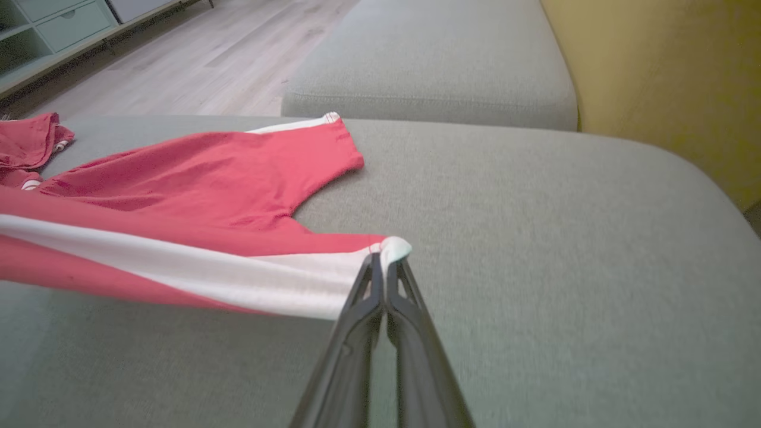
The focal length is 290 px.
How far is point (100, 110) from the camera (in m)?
1.341
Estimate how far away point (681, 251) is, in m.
0.241
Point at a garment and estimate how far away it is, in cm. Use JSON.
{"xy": [159, 226], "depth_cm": 19.1}
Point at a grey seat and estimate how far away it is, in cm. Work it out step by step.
Location: (455, 61)
Edge pixels: (312, 53), (565, 66)
Apparent span = √((565 − 312)² + (66 − 53)²) = 253 px
True span ≈ 50.3 cm
Depth = focal length × true span / apparent span = 290 × 50.3 / 253 = 57.7 cm
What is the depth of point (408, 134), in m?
0.369
